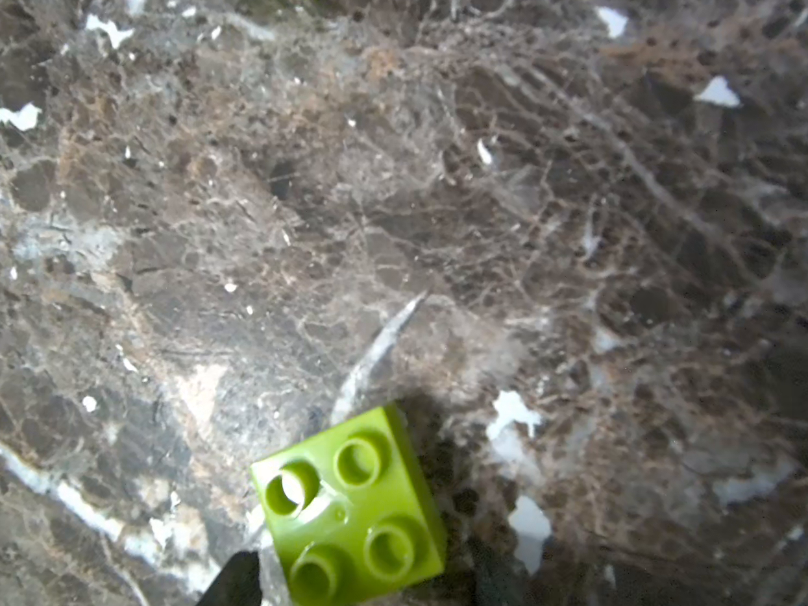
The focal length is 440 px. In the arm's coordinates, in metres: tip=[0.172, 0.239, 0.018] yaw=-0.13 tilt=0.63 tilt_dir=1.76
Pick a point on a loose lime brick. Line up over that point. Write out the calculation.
Loose lime brick: pixel (345, 512)
Spot straight below the gripper: (363, 567)
Offset right in the picture ≈ -0.002 m
Offset up in the picture ≈ 0.013 m
Picture right, in the arm's axes = (cos(yaw), sin(yaw)) = (cos(-0.13), sin(-0.13)) = (0.992, -0.130)
Picture up, in the arm's axes = (-sin(yaw), cos(yaw)) = (0.130, 0.992)
Move = offset right × picture right + offset up × picture up = -0.002 × (0.992, -0.130) + 0.013 × (0.130, 0.992) = (0.000, 0.013) m
Goal = tip + move = (0.172, 0.239) + (0.000, 0.013) = (0.172, 0.252) m
Length of the move = √(0.000² + 0.013²) = 0.013 m
Lined up to begin with (within 0.02 m)? 0.013 < 0.02, so yes
